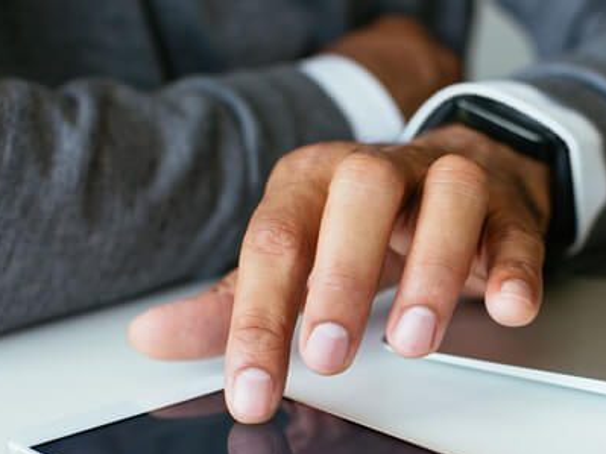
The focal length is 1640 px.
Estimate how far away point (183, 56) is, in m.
0.874
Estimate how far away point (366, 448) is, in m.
0.522
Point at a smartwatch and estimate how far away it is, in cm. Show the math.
Pixel: (524, 145)
Edge pixels: (467, 96), (576, 237)
Span in the image = sqrt((576 - 467)^2 + (237 - 96)^2) = 178 px
Actual span ≈ 7.3 cm
Depth = focal length * actual span / span in the image = 1640 * 7.3 / 178 = 67.3 cm
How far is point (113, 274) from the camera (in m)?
0.667
